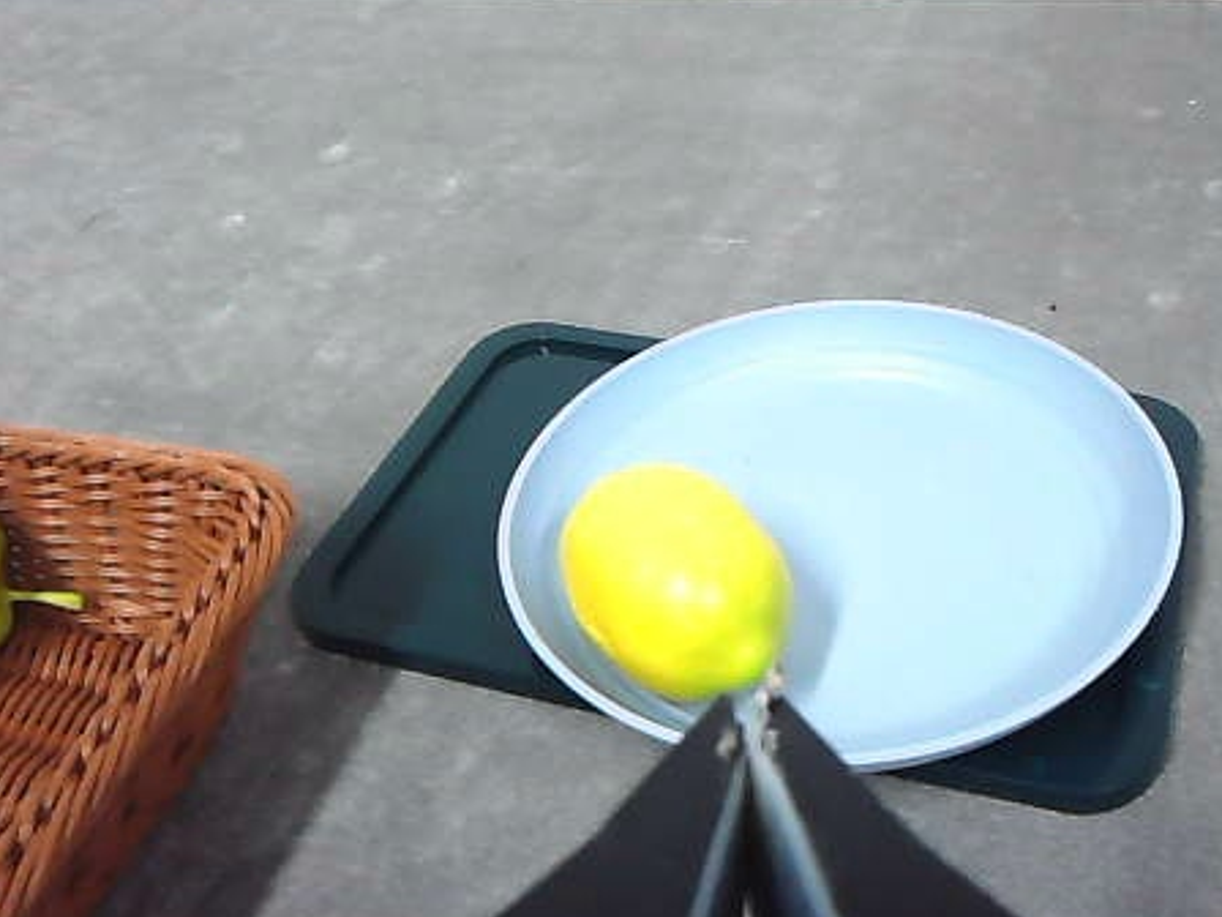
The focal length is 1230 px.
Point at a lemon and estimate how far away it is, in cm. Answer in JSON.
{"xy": [677, 577], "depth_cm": 30.6}
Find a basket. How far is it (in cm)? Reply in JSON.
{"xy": [94, 751], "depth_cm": 28.7}
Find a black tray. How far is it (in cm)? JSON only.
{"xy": [396, 588], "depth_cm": 39.2}
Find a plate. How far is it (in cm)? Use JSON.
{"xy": [966, 495], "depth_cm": 38.6}
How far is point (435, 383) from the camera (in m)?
0.479
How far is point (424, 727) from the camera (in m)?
0.356
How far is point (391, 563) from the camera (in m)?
0.401
